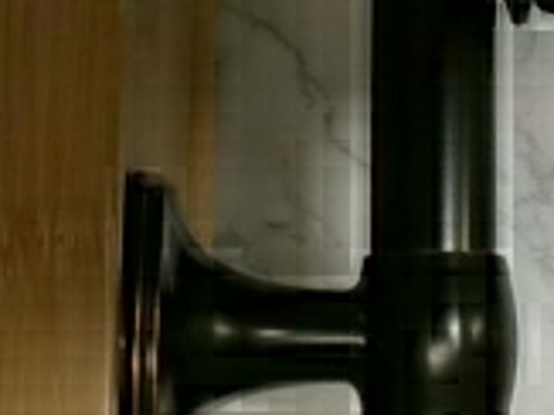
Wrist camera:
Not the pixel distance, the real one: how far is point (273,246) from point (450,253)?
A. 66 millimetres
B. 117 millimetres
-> B
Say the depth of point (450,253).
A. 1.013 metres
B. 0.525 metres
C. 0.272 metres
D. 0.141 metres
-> D
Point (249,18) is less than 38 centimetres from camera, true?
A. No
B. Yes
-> B
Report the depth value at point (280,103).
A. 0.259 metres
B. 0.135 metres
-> A
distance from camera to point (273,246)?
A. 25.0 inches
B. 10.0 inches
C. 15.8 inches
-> B
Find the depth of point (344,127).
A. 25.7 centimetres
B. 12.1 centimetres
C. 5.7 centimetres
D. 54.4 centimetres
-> A
